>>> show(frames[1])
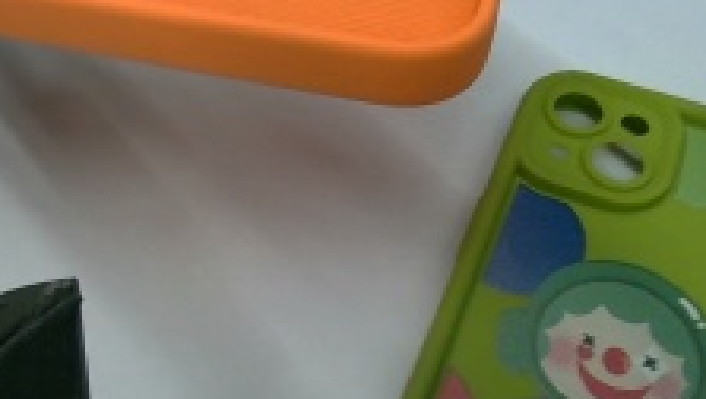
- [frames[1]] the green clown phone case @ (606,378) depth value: 137 mm
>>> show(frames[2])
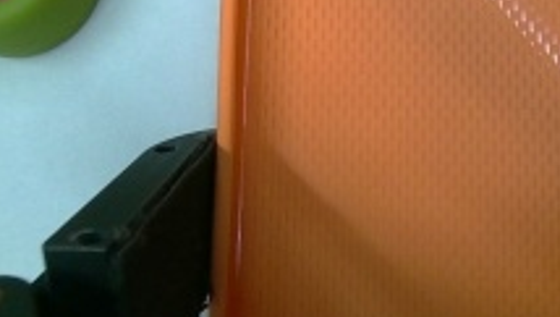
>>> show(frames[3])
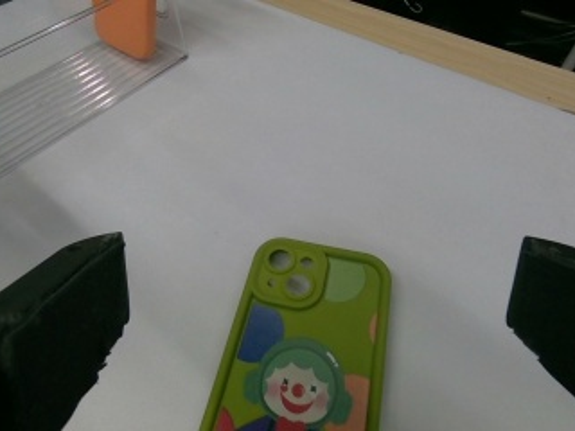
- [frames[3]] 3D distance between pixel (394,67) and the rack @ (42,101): 303 mm
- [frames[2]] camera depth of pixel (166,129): 109 mm
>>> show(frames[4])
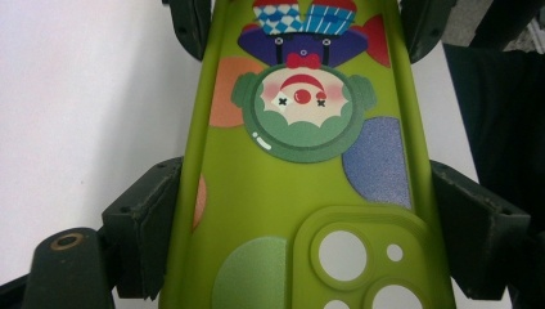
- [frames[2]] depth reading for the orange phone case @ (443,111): 86 mm
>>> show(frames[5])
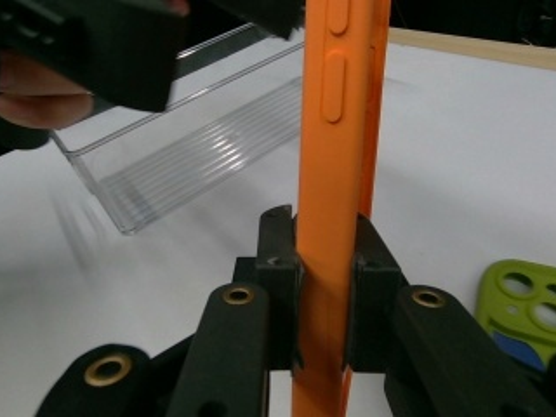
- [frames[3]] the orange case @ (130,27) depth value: 335 mm
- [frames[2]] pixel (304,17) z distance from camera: 91 mm
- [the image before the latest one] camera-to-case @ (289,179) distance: 77 mm
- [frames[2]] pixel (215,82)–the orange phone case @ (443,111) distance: 38 mm
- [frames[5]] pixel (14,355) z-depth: 212 mm
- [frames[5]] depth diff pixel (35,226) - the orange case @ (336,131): 236 mm
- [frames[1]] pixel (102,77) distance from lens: 206 mm
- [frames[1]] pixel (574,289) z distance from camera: 150 mm
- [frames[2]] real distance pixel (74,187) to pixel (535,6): 86 mm
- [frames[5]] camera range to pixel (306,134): 71 mm
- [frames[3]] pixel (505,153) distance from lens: 276 mm
